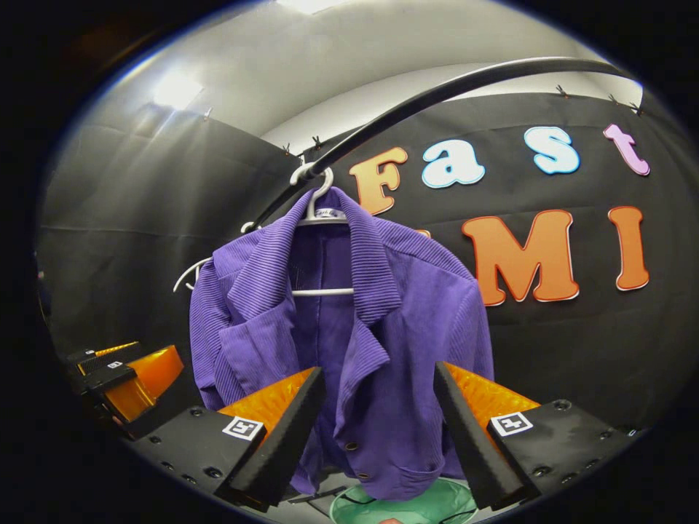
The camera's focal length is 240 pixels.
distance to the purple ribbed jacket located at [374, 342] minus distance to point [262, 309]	-3.6 cm
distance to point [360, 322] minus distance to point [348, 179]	-91.3 cm
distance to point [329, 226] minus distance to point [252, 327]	6.3 cm
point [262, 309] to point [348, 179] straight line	106.0 cm
